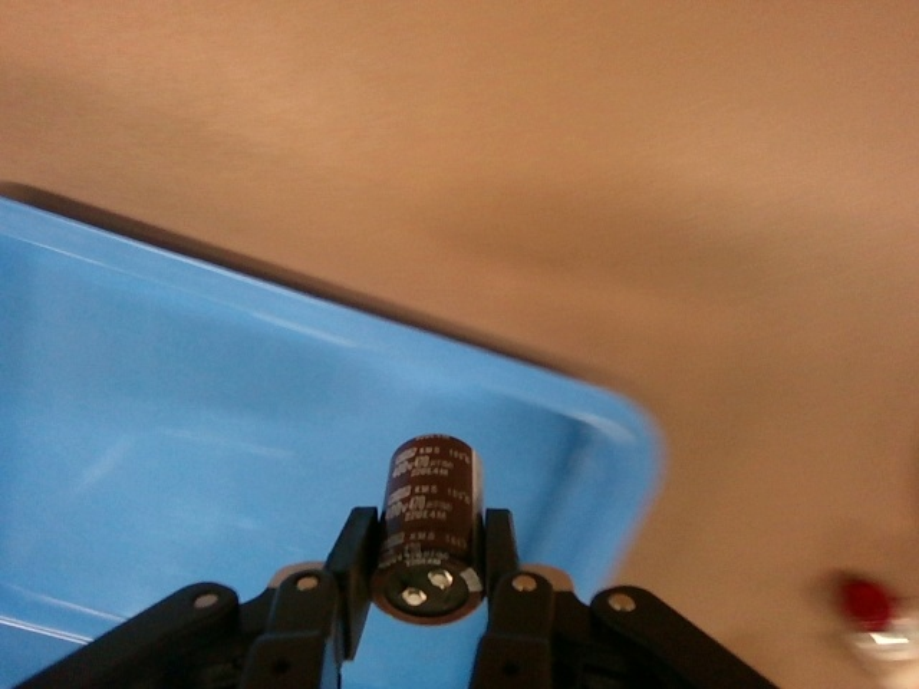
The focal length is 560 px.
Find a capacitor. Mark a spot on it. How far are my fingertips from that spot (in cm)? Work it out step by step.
Where the fingertips would meet: pixel (429, 561), depth ≈ 16.4 cm
Capacitor: pixel (425, 582), depth ≈ 13.4 cm
Ahead = object depth - fingertip depth = 13.4 - 16.4 = -3.0 cm
Right of the fingertips ≈ 0.1 cm
Down from the fingertips ≈ -0.6 cm
Distance = sqrt(ahead^2 + right^2 + down^2) = sqrt((-3.0)^2 + 0.1^2 + (-0.6)^2) = 3.1 cm
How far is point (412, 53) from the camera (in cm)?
21.1
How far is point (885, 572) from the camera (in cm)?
28.4
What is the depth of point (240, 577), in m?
0.288
